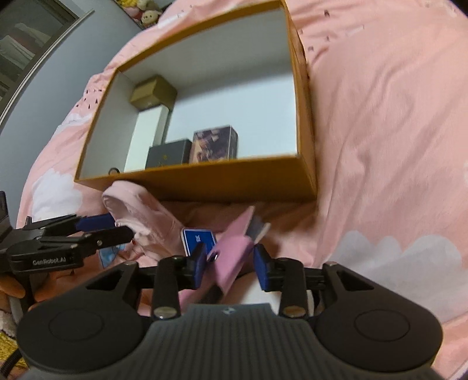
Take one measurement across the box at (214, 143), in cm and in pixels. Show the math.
Physical span ~ 6.1 cm
Edges: (191, 146), (237, 141)
Span in the image = sqrt((237 - 191)**2 + (146 - 141)**2) = 46 px
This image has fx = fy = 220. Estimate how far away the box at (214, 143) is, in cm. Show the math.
Distance = focal length * physical span / span in the image = 220 * 6.1 / 46 = 29.2 cm
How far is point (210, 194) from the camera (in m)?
0.23
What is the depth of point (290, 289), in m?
0.07
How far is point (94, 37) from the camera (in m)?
1.11
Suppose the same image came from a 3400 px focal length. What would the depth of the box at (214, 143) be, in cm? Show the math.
Distance = focal length * physical span / span in the image = 3400 * 6.1 / 46 = 450.9 cm
